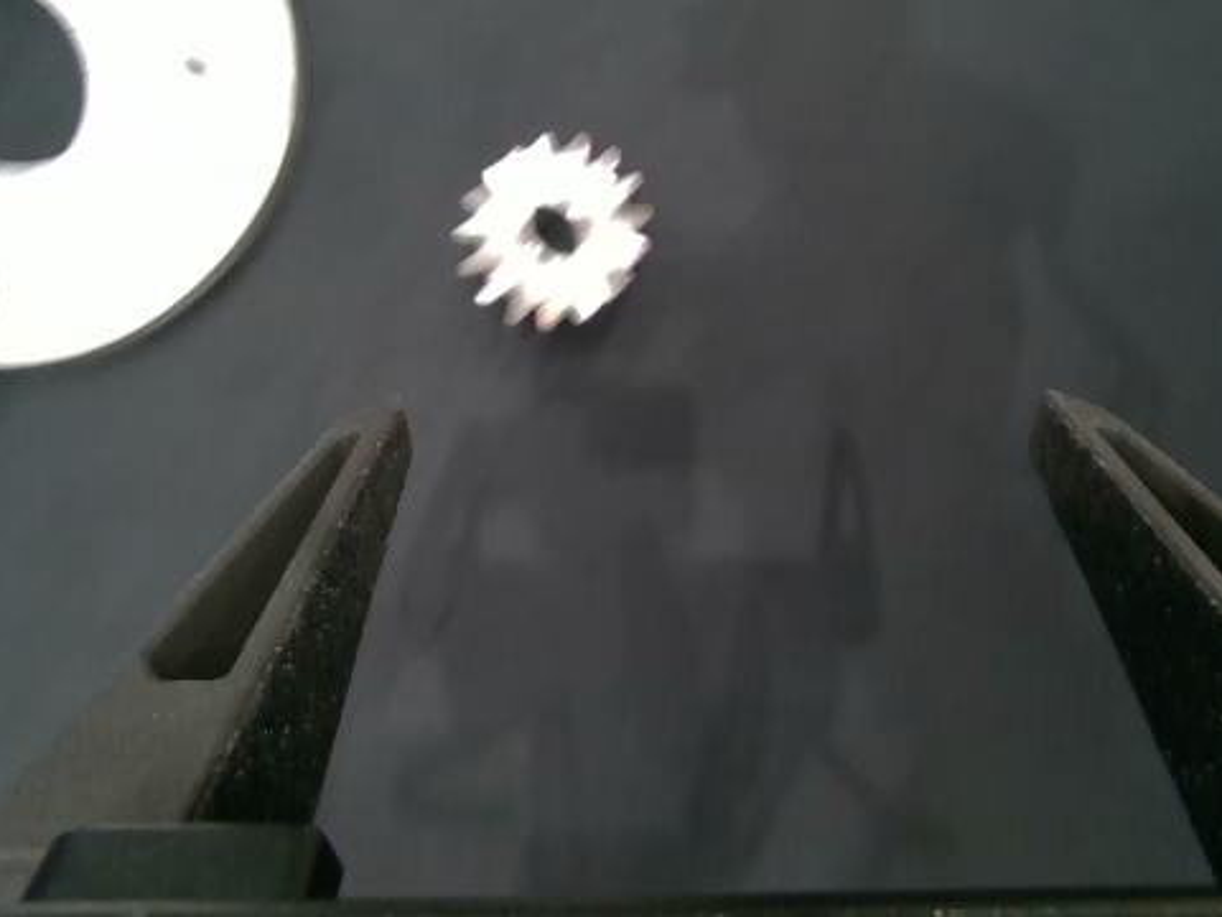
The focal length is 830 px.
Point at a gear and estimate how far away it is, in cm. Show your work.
Location: (553, 227)
Endpoints: (484, 285), (624, 176)
Size in the image = √((624 - 484)² + (285 - 176)²) = 177 px
Actual size ≈ 4.3 cm
Depth = focal length × actual size / size in the image = 830 × 4.3 / 177 = 20.2 cm
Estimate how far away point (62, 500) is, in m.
0.22
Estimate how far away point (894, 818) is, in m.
0.23
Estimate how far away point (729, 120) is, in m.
0.22
